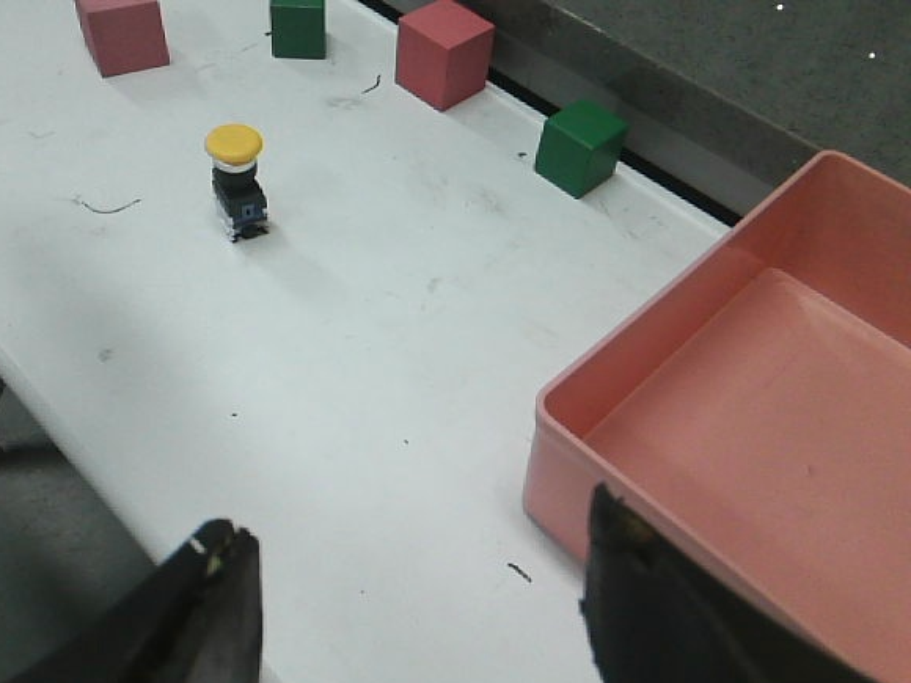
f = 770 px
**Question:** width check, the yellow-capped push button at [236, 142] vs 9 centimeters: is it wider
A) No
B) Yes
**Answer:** A) No

